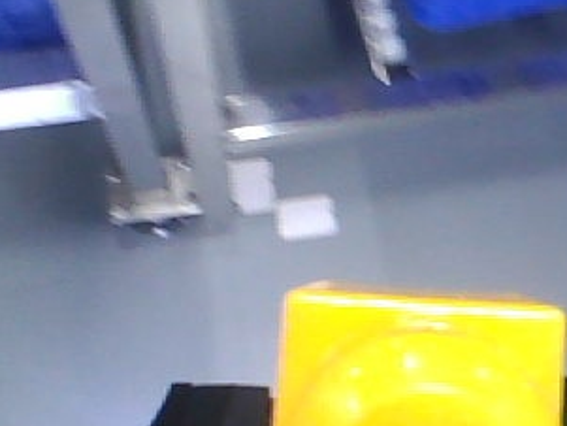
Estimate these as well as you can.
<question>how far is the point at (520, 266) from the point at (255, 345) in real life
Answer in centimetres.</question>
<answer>35.7 centimetres.</answer>
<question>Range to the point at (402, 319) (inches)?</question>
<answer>4.1 inches.</answer>
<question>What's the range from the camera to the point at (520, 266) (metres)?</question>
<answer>1.186 metres.</answer>
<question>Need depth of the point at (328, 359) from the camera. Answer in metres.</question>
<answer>0.103 metres.</answer>
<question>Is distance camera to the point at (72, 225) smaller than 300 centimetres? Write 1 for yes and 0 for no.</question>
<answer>1</answer>
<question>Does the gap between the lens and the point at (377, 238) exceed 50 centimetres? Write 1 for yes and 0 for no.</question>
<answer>1</answer>
